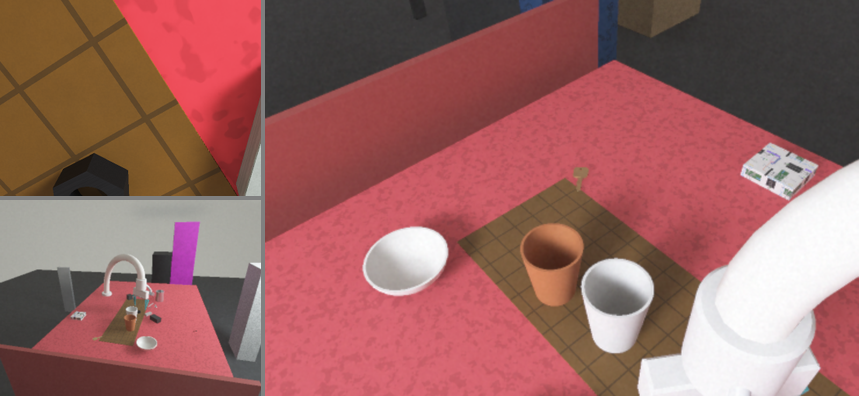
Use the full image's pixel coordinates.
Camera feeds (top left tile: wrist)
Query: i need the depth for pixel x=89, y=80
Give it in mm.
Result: 133
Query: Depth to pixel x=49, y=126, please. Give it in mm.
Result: 141
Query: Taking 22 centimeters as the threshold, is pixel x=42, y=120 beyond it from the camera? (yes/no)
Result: no
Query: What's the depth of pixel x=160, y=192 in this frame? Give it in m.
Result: 0.146
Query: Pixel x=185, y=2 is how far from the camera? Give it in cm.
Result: 12.1
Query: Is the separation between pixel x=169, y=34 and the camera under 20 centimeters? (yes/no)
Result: yes
